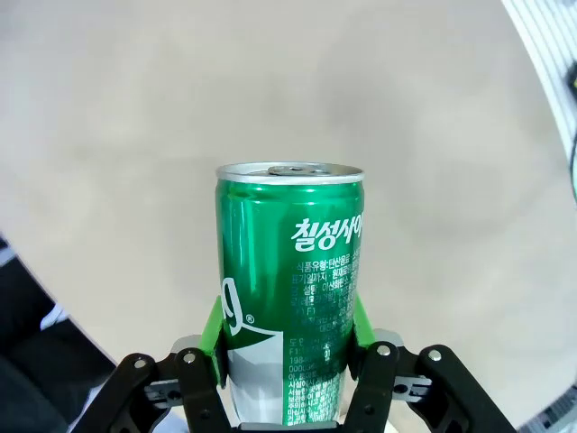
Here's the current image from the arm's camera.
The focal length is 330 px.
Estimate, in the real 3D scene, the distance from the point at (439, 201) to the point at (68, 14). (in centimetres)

39.8

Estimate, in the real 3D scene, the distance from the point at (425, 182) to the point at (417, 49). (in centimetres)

12.1

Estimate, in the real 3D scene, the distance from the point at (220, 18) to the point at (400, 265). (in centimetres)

27.9

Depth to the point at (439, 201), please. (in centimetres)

28.8

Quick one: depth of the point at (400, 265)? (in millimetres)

309

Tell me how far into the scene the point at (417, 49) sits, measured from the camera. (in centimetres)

24.0

